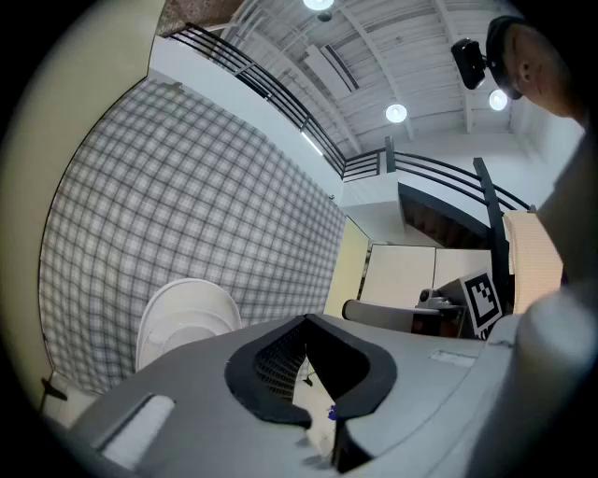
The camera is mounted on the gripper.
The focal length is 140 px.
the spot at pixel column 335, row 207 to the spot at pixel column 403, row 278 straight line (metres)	1.2
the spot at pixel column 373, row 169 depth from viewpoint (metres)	2.4
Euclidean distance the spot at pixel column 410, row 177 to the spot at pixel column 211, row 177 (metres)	2.7
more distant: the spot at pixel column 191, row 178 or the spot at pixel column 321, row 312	spot at pixel column 321, row 312
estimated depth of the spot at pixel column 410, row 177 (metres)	1.9
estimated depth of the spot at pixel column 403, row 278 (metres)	1.5
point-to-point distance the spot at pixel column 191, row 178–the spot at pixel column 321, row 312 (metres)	1.3
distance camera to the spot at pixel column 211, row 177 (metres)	0.6
